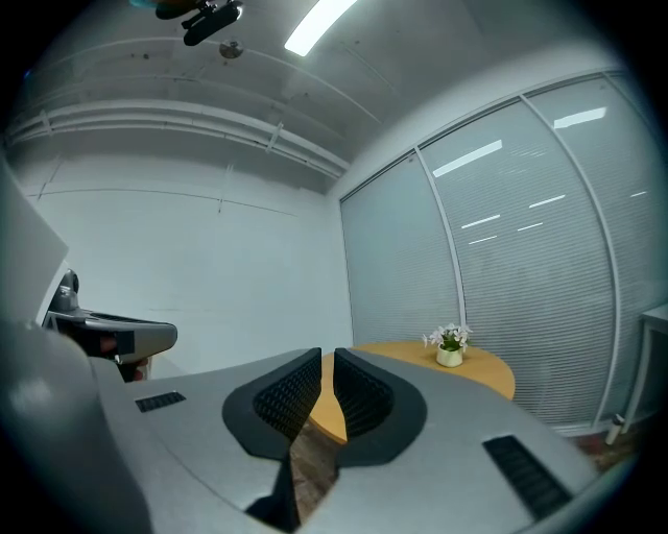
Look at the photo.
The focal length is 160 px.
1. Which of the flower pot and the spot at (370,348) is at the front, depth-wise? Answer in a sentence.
For the flower pot versus the spot at (370,348), closer to the camera is the flower pot.
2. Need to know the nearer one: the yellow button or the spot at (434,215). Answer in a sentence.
This photo doesn't show any yellow button.
